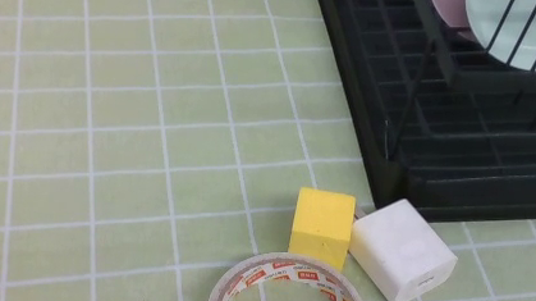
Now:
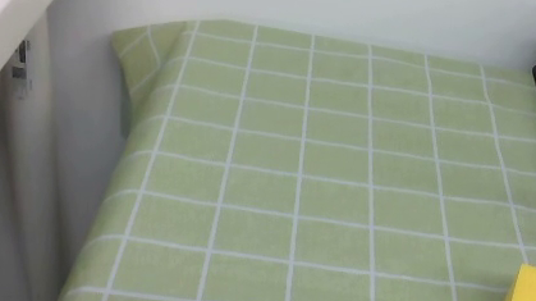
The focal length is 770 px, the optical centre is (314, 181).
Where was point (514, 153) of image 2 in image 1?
[297, 64]
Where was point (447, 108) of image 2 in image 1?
[230, 27]
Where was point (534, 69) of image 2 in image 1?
out of view
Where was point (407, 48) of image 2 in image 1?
out of view
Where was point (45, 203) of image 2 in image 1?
out of view
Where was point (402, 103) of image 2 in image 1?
[185, 30]
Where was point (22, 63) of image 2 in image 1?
out of view
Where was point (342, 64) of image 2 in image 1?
out of view
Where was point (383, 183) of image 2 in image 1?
[174, 122]
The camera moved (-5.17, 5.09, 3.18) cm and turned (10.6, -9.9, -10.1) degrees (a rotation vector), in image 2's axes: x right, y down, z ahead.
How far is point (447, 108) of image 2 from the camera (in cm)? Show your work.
In image 1: (230, 27)
Lens distortion: small
Without the rotation = (230, 27) rotated by (-10.6, 9.9, 10.1) degrees = (379, 171)
Parallax in x = 379 - 447 = -68 px
Pixels from centre = 379 - 314 = 65 px
Depth = (focal length * move right - pixels from centre * move ahead) / parallax = (770 * (-5.17) - 65 * 3.18) / (-68) = (-3980.9 - 206.7) / (-68) = -4187.6 / (-68) = 61.6 cm
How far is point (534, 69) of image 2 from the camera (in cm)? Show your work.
In image 1: out of view, so can't triangulate
Depth ~ 69.4 cm
